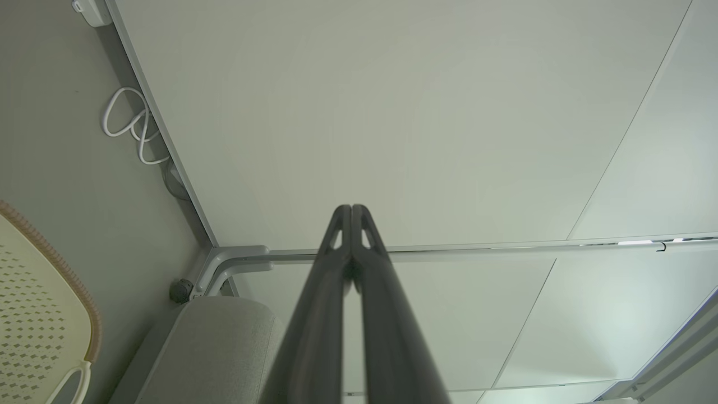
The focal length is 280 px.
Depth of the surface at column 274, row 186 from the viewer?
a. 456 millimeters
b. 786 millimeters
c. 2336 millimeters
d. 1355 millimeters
b
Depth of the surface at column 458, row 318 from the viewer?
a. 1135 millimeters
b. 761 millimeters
a
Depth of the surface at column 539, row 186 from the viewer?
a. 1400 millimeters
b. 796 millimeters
b
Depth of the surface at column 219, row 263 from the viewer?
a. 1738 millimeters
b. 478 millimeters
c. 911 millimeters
c
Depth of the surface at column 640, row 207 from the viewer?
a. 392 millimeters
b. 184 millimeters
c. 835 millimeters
c
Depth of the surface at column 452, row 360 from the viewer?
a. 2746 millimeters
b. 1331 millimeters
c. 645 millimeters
b
